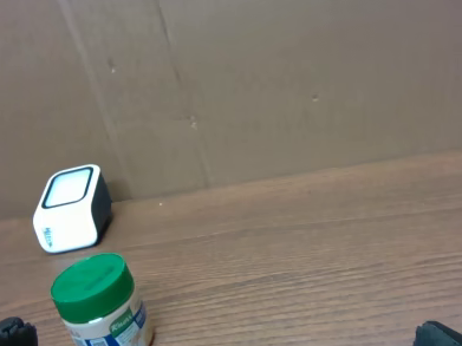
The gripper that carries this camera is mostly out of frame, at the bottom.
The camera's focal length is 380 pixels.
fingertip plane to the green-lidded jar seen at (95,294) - 17.1 centimetres
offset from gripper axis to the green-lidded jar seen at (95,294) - 10.9 centimetres to the left / 12.3 centimetres down
